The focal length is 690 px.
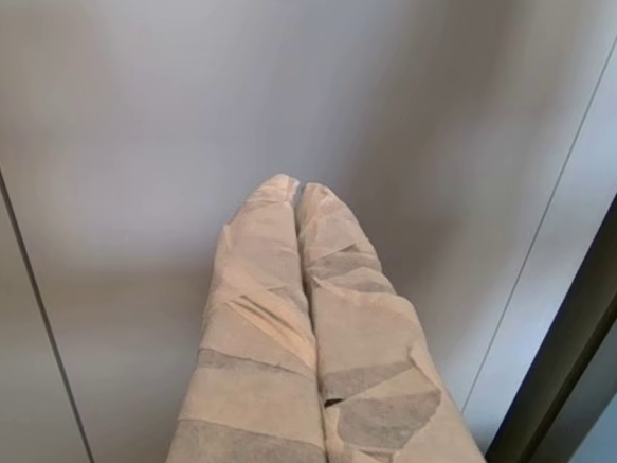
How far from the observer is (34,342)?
588 millimetres

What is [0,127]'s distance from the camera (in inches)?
17.00

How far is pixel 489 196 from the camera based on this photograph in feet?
2.033

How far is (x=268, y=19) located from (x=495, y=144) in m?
0.232

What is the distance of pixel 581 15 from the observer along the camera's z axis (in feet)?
1.680

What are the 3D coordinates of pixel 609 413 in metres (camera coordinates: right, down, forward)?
(0.329, 0.203, 0.802)

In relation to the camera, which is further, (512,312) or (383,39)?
(512,312)

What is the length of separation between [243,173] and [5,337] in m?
0.257

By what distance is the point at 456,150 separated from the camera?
570 mm

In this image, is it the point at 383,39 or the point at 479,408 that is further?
the point at 479,408

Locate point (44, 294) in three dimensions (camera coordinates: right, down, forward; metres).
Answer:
(-0.218, 0.052, 0.550)

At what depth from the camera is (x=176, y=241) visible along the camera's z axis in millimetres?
548

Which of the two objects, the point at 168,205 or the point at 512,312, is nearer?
the point at 168,205

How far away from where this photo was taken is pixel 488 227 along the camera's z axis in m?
0.651

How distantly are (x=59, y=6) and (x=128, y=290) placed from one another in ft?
0.844

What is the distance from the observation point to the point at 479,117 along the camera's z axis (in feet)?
1.810

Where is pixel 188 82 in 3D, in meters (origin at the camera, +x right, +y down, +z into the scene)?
(-0.080, -0.098, 0.452)

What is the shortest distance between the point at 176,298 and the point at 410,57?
0.278m

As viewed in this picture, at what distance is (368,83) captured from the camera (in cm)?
49.6

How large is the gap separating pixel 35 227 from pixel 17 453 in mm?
336

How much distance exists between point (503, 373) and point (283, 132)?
0.495 metres
